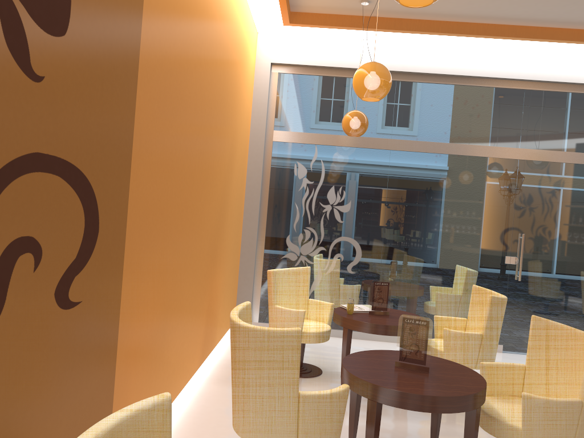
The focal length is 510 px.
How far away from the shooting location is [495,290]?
21.4ft

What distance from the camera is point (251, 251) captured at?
21.6 ft

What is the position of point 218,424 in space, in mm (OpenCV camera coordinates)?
(-539, 1507, 3717)

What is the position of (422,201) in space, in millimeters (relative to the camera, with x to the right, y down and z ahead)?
(1691, -226, 6563)

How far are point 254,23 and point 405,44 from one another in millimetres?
1937

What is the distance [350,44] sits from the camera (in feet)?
21.3

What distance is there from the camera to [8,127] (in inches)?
61.3

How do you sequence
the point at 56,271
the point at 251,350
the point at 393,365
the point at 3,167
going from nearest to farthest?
the point at 3,167, the point at 56,271, the point at 251,350, the point at 393,365

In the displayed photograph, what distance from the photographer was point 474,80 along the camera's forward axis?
6.50 meters

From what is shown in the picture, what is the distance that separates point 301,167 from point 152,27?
402 cm

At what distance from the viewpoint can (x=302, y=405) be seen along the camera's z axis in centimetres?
259

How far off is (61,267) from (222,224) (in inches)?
129

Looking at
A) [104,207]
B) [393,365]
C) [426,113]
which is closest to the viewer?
[104,207]

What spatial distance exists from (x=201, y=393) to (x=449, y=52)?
16.5ft

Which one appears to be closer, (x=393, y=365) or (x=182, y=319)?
(x=393, y=365)

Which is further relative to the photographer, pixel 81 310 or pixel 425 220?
pixel 425 220

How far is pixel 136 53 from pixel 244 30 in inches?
130

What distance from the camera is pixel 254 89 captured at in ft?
21.6

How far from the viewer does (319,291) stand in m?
6.64

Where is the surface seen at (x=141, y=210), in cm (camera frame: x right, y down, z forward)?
(-83, -5, 278)

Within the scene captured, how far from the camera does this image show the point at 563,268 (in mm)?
6479

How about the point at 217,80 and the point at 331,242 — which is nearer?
the point at 217,80

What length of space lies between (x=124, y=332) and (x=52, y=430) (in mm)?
724
